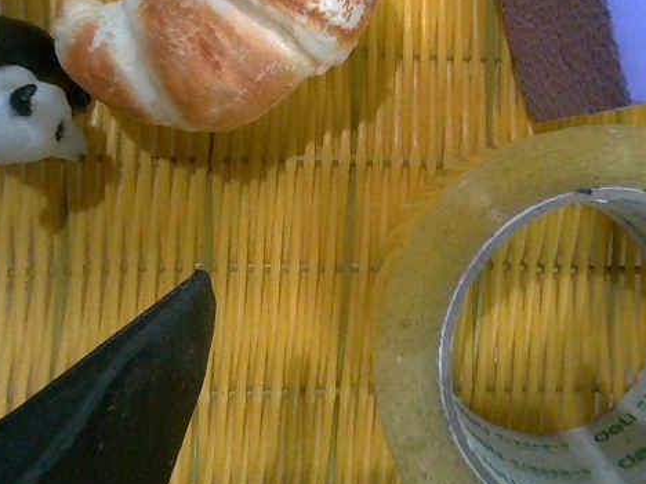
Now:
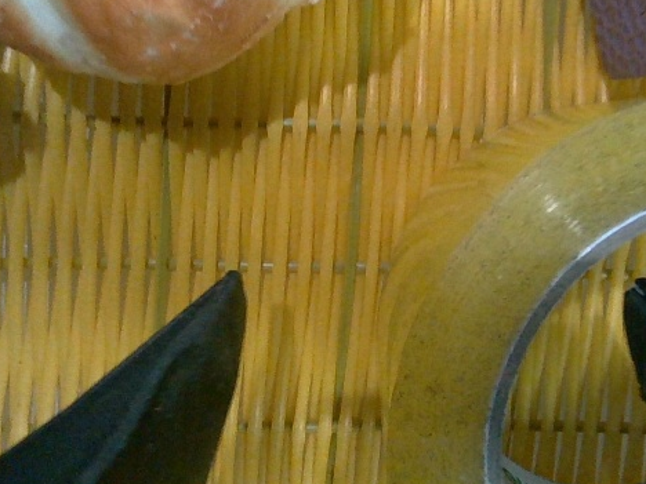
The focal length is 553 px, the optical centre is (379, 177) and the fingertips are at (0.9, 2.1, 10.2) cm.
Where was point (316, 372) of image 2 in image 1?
[323, 349]
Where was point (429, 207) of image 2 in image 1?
[405, 218]
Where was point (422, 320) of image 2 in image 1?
[395, 278]
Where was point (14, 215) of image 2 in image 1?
[95, 232]
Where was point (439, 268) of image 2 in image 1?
[406, 245]
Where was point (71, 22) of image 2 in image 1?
[161, 92]
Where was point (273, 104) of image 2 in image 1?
[289, 145]
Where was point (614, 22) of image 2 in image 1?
[531, 83]
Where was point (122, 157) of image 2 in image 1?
[177, 186]
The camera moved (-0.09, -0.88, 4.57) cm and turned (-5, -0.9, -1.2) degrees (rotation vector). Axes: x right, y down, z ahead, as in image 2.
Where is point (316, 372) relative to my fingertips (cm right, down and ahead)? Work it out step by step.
Match in image 1: (323, 349)
Lens distortion: small
With the camera's turn undone = (323, 349) rotated by (5, 0.9, 1.2) degrees = (330, 296)
Disparity in y = 296 - 372 = -76 px
Pixels from centre = 296 - 177 = 119 px
Depth = (focal length * move down - pixels from centre * move ahead) / disparity = (553 * (-0.88) - 119 * 4.57) / (-76) = (-486.64 - 543.83) / (-76) = -1030.47 / (-76) = 13.6 cm
Right of the camera = (x - centre x) * depth / focal length = (316 - 379) * 13.6 / 553 = -1.5 cm
Down from the camera = (y - centre y) * depth / focal length = (372 - 177) * 13.6 / 553 = 4.8 cm
From the fingertips = (right, down, depth) - fingertips = (-1.5, 4.8, 13.6) - (0.9, 2.1, 10.2) = (-2.4, 2.7, 3.4) cm
Between the fingers? no
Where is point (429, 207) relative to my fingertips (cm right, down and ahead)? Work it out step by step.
Match in image 1: (405, 218)
Lens distortion: small
With the camera's turn undone = (405, 218) rotated by (5, 0.9, 1.2) degrees = (413, 170)
Disparity in y = 170 - 207 = -37 px
Pixels from centre = 170 - 177 = -7 px
Depth = (focal length * move down - pixels from centre * move ahead) / disparity = (553 * (-0.88) - (-7) * 4.57) / (-37) = (-486.64 - (-31.99)) / (-37) = -454.65 / (-37) = 12.3 cm
Right of the camera = (x - centre x) * depth / focal length = (429 - 379) * 12.3 / 553 = 1.1 cm
Down from the camera = (y - centre y) * depth / focal length = (207 - 177) * 12.3 / 553 = 0.7 cm
From the fingertips = (right, down, depth) - fingertips = (1.1, 0.7, 12.3) - (0.9, 2.1, 10.2) = (0.2, -1.4, 2.1) cm
Between the fingers? no
